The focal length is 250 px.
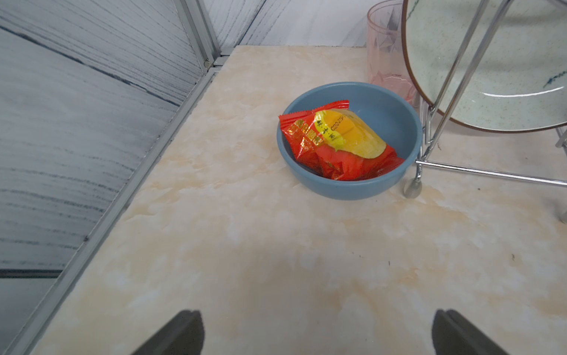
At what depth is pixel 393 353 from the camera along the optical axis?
144mm

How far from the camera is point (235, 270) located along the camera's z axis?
0.626ft

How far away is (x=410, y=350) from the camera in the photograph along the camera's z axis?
143 millimetres

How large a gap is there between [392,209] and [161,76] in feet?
1.170

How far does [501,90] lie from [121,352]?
0.317 meters

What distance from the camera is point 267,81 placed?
34.0 cm

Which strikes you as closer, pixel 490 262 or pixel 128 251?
pixel 490 262

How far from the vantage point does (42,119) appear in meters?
0.257

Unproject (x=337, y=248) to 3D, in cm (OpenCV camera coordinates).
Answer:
(4.2, 5.1, 18.6)

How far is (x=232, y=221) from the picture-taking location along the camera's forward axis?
0.709ft

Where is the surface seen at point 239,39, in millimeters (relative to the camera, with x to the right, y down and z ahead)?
(-66, -199, 392)

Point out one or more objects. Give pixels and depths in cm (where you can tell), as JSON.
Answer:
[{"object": "red-and-yellow snack packet", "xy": [333, 143], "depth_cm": 19.2}, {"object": "pink cup", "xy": [383, 39]}, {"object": "wire rack", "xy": [501, 173]}, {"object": "blue bowl", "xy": [350, 186], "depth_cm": 17.0}, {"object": "flowered plate", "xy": [523, 65], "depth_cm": 16.0}]

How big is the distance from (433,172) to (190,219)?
0.707 feet

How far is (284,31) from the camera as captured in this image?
365mm

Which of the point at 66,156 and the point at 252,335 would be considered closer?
the point at 252,335

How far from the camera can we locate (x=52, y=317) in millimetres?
205

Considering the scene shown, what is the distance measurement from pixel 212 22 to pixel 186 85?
0.098 m

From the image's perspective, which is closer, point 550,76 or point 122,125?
point 550,76
